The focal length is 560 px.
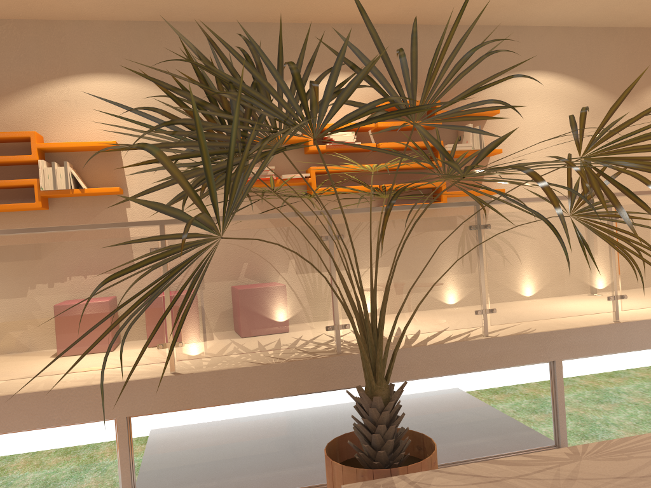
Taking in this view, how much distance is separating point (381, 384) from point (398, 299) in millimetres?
852

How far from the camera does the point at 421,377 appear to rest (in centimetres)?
356

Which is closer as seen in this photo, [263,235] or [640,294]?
[263,235]

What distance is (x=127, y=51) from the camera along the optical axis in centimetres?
458

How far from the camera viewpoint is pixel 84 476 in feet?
10.4

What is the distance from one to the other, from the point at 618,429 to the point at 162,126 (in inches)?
143

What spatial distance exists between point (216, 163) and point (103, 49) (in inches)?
105

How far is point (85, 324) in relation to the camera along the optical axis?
317cm

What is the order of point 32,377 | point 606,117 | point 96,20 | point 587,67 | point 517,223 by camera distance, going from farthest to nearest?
point 587,67 → point 96,20 → point 517,223 → point 32,377 → point 606,117

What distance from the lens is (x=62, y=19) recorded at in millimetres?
4465

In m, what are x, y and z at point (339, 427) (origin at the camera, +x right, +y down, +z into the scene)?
(0.09, 1.14, 3.49)

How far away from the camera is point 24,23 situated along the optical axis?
4.41 meters

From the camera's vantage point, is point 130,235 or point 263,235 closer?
point 263,235

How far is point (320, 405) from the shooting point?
346cm

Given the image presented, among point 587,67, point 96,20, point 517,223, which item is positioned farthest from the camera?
point 587,67

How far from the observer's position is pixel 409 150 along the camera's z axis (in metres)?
5.10

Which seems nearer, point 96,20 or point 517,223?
point 517,223

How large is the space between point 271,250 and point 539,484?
1.87 meters

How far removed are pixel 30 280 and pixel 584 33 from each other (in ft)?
17.3

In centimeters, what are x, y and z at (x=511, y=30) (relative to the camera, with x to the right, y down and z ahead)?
(176, -202, 532)

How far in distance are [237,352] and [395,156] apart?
2.52 meters

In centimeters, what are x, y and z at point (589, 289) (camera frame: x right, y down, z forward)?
(181, 31, 386)

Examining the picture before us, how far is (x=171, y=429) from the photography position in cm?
327
